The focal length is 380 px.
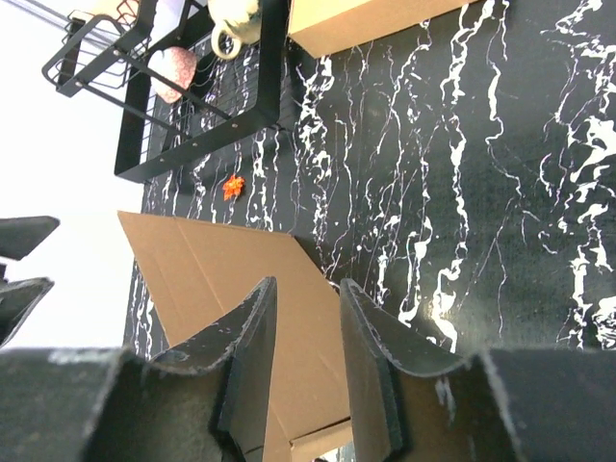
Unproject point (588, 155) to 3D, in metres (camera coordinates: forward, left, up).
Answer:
(0.325, -0.242, 0.070)

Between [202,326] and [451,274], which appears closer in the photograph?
[202,326]

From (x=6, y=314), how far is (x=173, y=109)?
623 millimetres

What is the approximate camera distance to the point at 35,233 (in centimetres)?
35.0

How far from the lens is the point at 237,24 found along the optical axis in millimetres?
600

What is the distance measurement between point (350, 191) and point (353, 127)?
87 millimetres

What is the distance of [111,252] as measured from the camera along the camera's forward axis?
83.7cm

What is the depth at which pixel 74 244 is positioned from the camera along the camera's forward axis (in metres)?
0.784

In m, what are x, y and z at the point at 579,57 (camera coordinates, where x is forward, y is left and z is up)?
(0.341, -0.246, 0.163)

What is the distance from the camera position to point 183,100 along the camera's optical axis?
0.812 metres

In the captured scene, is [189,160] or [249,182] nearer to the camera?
[249,182]

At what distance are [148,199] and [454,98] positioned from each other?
68.2 cm

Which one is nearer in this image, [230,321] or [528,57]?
[230,321]

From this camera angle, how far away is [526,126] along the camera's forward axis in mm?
361

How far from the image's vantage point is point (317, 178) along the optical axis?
527 mm

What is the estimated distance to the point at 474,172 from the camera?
387 millimetres

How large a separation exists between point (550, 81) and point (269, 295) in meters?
0.372

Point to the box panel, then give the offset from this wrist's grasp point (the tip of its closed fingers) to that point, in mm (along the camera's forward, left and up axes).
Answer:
(212, 279), offset (213, 94, -23)
